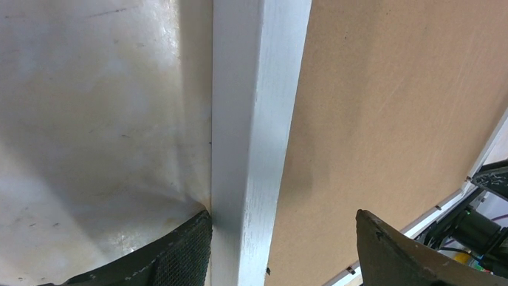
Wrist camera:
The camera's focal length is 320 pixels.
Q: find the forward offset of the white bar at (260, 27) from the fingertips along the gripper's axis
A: 0.7 cm.
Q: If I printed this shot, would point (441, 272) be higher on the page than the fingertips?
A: Nope.
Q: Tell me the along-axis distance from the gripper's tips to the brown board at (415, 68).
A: 8.2 cm.
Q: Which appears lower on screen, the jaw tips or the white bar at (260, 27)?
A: The jaw tips.
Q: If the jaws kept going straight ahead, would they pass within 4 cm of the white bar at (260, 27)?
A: Nope.
